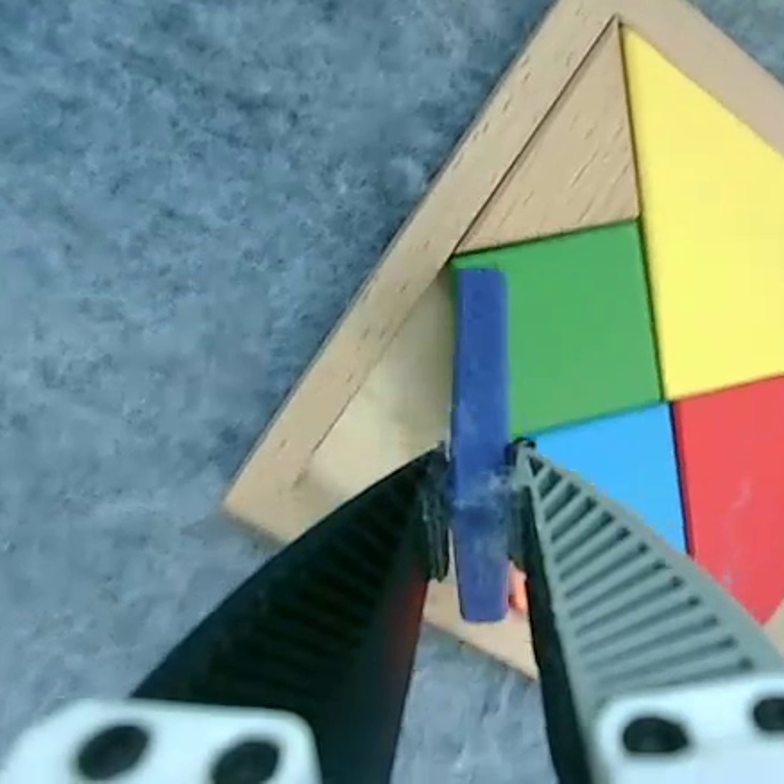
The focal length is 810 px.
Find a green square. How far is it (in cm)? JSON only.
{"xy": [575, 321], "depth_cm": 15.0}
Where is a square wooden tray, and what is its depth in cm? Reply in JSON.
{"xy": [426, 251], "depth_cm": 14.5}
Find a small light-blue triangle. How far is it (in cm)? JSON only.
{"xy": [629, 464], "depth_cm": 15.8}
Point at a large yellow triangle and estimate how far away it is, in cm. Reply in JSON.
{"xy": [745, 230], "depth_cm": 15.2}
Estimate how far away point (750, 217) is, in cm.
15.2
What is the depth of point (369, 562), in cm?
10.4
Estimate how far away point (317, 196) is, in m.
0.146
